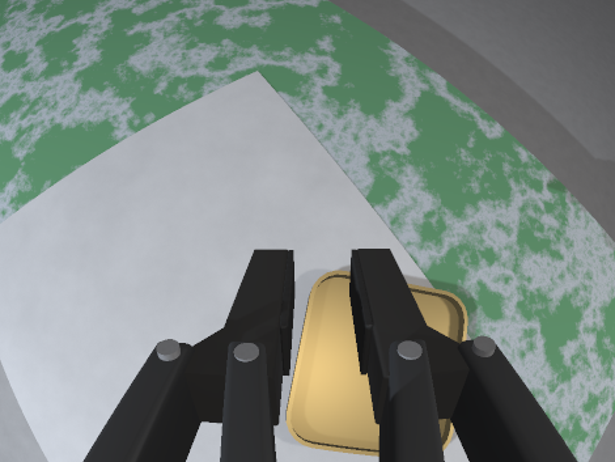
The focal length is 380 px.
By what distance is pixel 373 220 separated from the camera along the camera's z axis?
38.4 cm

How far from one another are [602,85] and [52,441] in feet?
9.285

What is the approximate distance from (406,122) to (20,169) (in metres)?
0.480

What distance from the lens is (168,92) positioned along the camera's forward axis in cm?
42.3

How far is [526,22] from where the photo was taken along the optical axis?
1.876 m

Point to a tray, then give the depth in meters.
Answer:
(333, 368), 0.327 meters

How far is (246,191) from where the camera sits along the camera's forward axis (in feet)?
1.257

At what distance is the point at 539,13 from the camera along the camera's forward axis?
1.955 metres

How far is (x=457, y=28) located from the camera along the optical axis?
1.737 m

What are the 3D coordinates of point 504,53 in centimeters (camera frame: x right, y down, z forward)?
(106.3, -96.9, 171.4)

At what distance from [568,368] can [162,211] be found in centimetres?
48.1

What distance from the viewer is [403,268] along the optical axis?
1.210 feet

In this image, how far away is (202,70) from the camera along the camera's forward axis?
0.439 m

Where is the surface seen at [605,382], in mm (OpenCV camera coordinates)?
(367, 186, 340)

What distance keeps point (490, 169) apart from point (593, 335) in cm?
24.7
